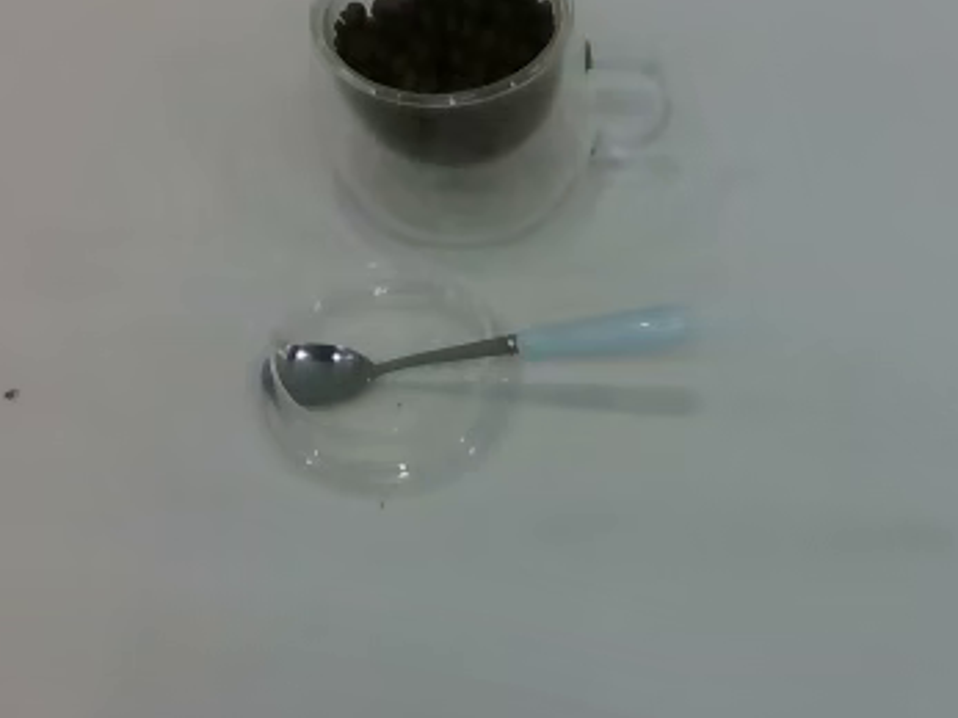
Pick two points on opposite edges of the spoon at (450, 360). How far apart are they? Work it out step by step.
Physical size ≈ 14.1 cm
Edges: (280, 378), (684, 337)
Apparent size = sqrt((684 - 280)^2 + (378 - 337)^2) = 406 px
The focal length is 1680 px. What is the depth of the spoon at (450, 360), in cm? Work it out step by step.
Distance from the camera = focal length * physical size / apparent size = 1680 * 14.1 / 406 = 58.3 cm
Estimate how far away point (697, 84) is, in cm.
66.0
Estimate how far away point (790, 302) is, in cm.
60.4
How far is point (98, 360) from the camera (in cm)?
58.6
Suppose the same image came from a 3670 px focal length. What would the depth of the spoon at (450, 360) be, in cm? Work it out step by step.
Distance from the camera = focal length * physical size / apparent size = 3670 * 14.1 / 406 = 127.5 cm
